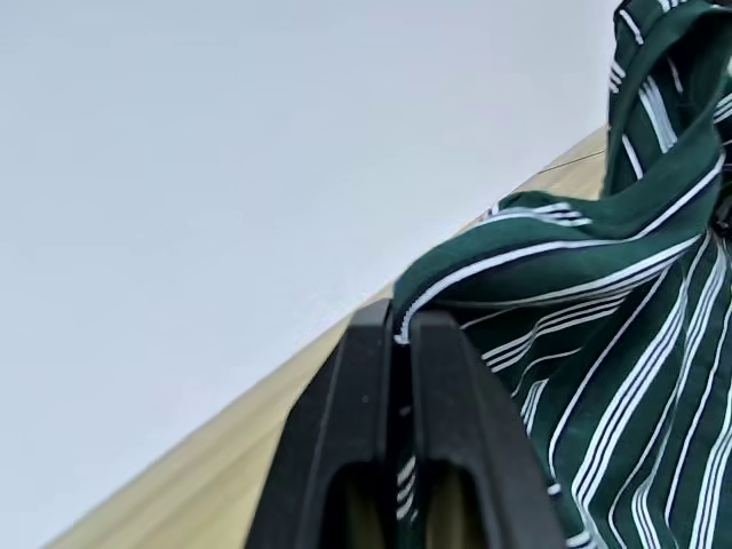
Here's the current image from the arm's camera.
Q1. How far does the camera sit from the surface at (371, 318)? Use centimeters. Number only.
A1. 8.0

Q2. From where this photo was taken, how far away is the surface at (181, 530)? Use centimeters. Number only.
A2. 39.6

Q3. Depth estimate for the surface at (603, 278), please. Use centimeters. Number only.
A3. 10.3

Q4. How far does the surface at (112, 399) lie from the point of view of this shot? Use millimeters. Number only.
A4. 496

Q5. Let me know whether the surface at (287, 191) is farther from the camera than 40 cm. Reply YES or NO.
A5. YES

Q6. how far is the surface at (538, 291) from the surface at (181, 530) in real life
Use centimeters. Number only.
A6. 48.5

